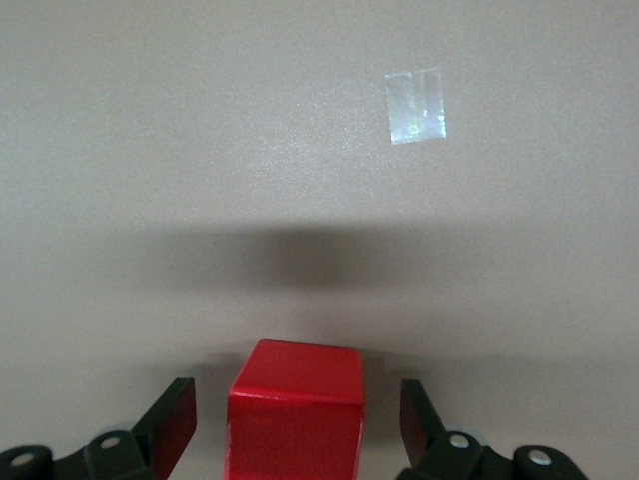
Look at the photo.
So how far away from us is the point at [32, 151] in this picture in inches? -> It's 6.8 inches away.
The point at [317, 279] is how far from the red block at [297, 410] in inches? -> Around 2.4 inches, point to point.
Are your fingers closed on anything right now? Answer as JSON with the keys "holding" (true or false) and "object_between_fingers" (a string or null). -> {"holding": false, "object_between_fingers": "red block"}
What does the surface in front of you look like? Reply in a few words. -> Plain, pale grey and smooth
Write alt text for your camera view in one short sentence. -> A red block sits between two black gripper fingers above a pale surface with a small clear, shiny patch.
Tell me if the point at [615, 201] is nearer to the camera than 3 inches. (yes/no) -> No.
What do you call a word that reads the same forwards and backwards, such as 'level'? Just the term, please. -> A palindrome
